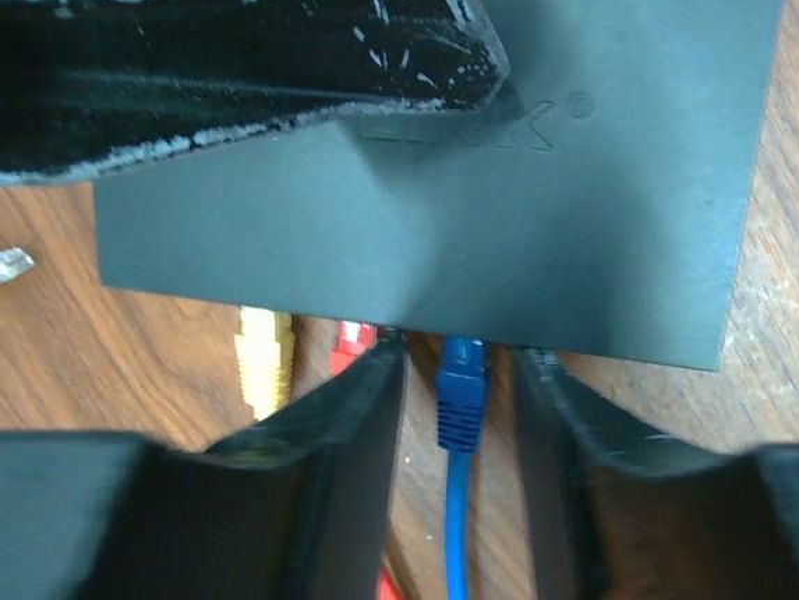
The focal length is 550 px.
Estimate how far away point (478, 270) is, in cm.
12.4
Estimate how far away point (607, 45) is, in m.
0.110
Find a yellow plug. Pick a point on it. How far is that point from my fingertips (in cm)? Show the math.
Where the fingertips would meet: at (452, 339), depth ≈ 14.9 cm
Yellow plug: at (265, 341), depth ≈ 15.4 cm
Forward = object depth - fingertip depth = 15.4 - 14.9 = 0.5 cm
Right of the fingertips ≈ -5.3 cm
Down from the fingertips ≈ 0.1 cm
Distance = √(forward² + right² + down²) = √(0.5² + (-5.3)² + 0.1²) = 5.3 cm
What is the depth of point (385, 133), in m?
0.122
